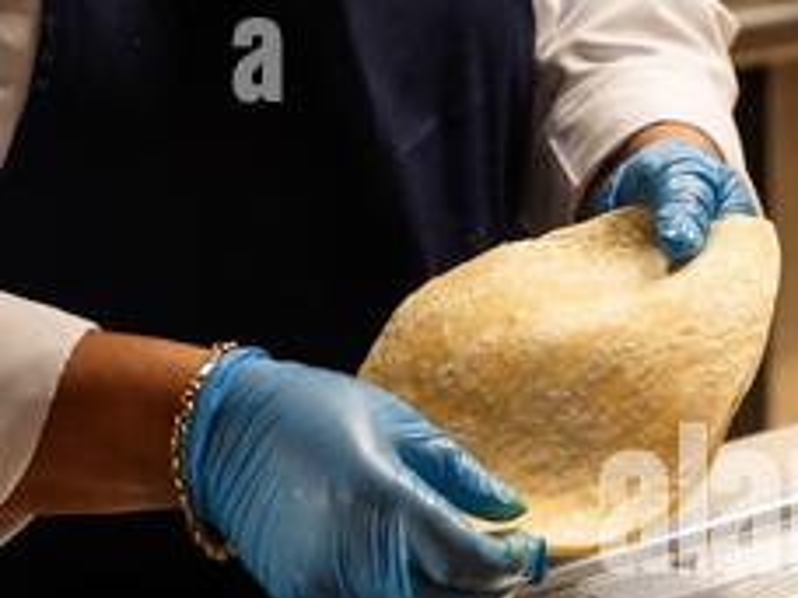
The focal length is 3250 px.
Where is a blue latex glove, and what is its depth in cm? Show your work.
Pixel: (348, 498)
Edges: (194, 410), (540, 578)
Size in pixels = √((540 - 194)² + (578 - 410)²) = 385 px
True size ≈ 15.4 cm
Depth = focal length · true size / size in pixels = 3250 · 15.4 / 385 = 130.0 cm
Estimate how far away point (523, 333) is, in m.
1.37
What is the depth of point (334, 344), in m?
1.59
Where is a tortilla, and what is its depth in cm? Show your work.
Pixel: (589, 365)
Edges: (362, 375), (768, 323)
Size in pixels = √((768 - 362)² + (375 - 323)²) = 409 px
True size ≈ 17.2 cm
Depth = focal length · true size / size in pixels = 3250 · 17.2 / 409 = 136.7 cm
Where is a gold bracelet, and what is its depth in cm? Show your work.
Pixel: (180, 456)
Edges: (197, 547), (218, 344)
Size in pixels = √((218 - 197)² + (547 - 344)²) = 204 px
True size ≈ 8.6 cm
Depth = focal length · true size / size in pixels = 3250 · 8.6 / 204 = 137.0 cm
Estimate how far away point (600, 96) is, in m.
1.63
